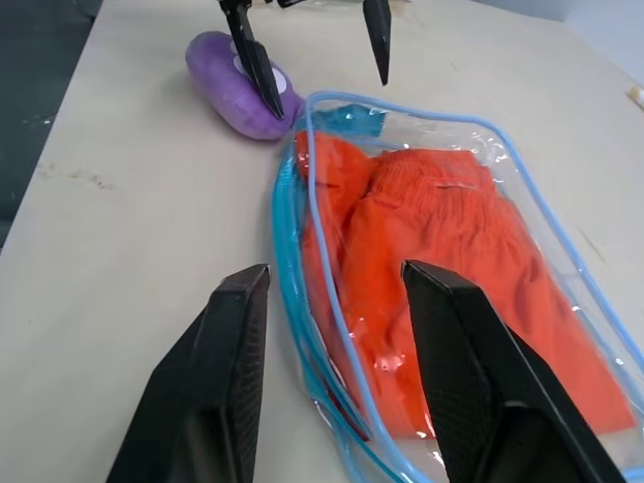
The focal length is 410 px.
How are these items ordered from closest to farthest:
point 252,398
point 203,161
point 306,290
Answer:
1. point 252,398
2. point 306,290
3. point 203,161

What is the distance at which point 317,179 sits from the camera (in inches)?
9.49

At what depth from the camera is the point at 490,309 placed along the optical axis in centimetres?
7.1

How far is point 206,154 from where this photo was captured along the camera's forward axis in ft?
0.893

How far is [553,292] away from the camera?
252 millimetres

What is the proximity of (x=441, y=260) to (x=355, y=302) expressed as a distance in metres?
0.066

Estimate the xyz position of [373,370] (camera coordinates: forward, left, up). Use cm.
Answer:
(17.6, -2.2, -5.6)

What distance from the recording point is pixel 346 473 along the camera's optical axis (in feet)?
0.551

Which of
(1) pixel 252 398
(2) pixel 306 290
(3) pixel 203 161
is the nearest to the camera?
(1) pixel 252 398

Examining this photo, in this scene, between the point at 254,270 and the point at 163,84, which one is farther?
the point at 163,84

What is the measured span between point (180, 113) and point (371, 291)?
0.646 feet

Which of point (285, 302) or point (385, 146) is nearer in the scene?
point (285, 302)

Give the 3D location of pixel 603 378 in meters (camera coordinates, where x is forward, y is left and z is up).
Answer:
(0.219, -0.152, -0.074)

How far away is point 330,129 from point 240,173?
2.91 inches

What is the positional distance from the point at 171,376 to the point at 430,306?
51 mm

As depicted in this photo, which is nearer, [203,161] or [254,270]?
[254,270]

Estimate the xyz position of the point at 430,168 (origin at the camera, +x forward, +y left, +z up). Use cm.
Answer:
(27.3, -7.3, 4.9)

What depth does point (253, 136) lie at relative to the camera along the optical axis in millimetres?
277

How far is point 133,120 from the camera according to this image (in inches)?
10.87

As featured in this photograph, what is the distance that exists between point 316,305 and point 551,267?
7.51 inches

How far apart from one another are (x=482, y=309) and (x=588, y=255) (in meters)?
0.294

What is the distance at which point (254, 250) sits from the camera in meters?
0.230

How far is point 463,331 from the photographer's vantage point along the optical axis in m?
0.067
